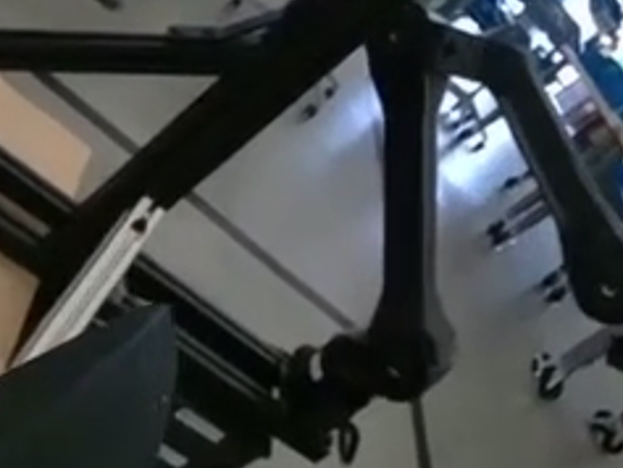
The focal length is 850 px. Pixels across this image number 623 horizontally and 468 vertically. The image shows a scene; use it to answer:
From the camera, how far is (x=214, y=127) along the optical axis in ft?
1.819

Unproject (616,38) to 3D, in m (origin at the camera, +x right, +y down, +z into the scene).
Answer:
(1.778, -1.139, 4.752)

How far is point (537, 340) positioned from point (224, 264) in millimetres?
2391

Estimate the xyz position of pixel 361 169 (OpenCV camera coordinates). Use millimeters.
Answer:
(258, -324, 4237)

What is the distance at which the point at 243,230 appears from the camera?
9.592 ft

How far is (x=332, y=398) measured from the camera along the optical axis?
0.710 meters

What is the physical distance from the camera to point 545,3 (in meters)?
4.771

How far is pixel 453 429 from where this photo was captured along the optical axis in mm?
3161

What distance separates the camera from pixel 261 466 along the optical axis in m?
2.170

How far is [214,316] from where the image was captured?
0.723 meters

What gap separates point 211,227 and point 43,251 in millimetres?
2165

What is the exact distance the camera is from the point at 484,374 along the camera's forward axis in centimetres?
372.0

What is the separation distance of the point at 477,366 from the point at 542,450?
459mm

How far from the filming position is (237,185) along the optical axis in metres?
3.117

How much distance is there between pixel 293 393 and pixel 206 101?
0.285 meters

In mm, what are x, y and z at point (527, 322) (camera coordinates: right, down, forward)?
(1175, 475, 4566)

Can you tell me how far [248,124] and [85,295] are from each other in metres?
0.152
